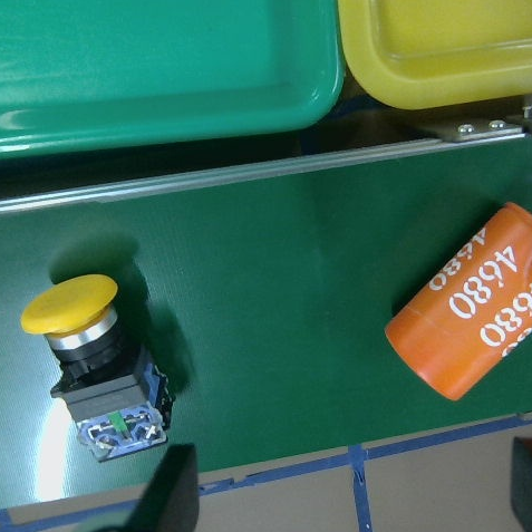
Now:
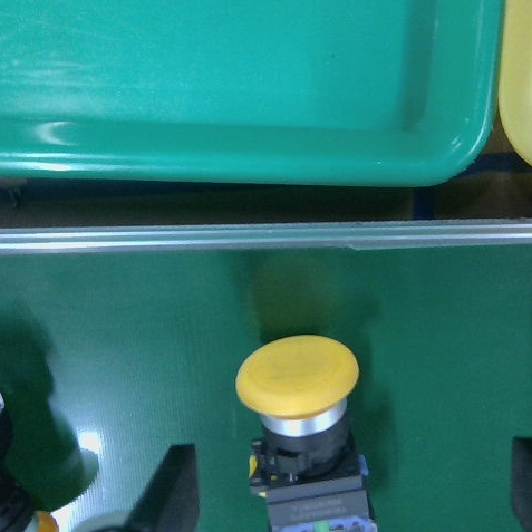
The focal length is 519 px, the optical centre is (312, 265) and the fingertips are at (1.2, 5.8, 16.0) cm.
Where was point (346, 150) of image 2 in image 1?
[229, 107]
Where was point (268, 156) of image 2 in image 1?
[165, 120]
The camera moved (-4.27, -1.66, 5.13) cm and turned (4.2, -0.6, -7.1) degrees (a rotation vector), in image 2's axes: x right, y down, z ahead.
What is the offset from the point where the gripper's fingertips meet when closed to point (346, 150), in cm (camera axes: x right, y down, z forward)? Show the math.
Match in image 1: (229, 107)
Lens distortion: small
Corrected for the turn = (229, 107) rotated by (-4.2, 0.6, 7.1) degrees = (254, 139)
Disparity in x = 254 - 346 = -92 px
Pixels from centre = 254 - 312 = -58 px
Depth = (focal length * move right - pixels from centre * move ahead) / disparity = (519 * (-4.27) - (-58) * 5.13) / (-92) = (-2216.13 - (-297.54)) / (-92) = -1918.59 / (-92) = 20.9 cm
Right of the camera = (x - centre x) * depth / focal length = (346 - 312) * 20.9 / 519 = 1.4 cm
Down from the camera = (y - centre y) * depth / focal length = (150 - 265) * 20.9 / 519 = -4.6 cm
Offset = (right, down, depth) - fingertips = (1.4, -4.6, 20.9) - (1.2, 5.8, 16.0) = (0.2, -10.4, 4.9) cm
Would closing now pinch that exact spot? no
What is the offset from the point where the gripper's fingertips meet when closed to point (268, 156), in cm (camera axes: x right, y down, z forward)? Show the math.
Match in image 1: (165, 120)
Lens distortion: small
Corrected for the turn = (165, 120) rotated by (-4.2, 0.6, 7.1) degrees = (190, 144)
Disparity in x = 190 - 268 = -78 px
Pixels from centre = 190 - 312 = -122 px
Depth = (focal length * move right - pixels from centre * move ahead) / disparity = (519 * (-4.27) - (-122) * 5.13) / (-78) = (-2216.13 - (-625.86)) / (-78) = -1590.27 / (-78) = 20.4 cm
Right of the camera = (x - centre x) * depth / focal length = (268 - 312) * 20.4 / 519 = -1.7 cm
Down from the camera = (y - centre y) * depth / focal length = (156 - 265) * 20.4 / 519 = -4.3 cm
Offset = (right, down, depth) - fingertips = (-1.7, -4.3, 20.4) - (1.2, 5.8, 16.0) = (-2.9, -10.1, 4.4) cm
Would closing now pinch that exact spot? no
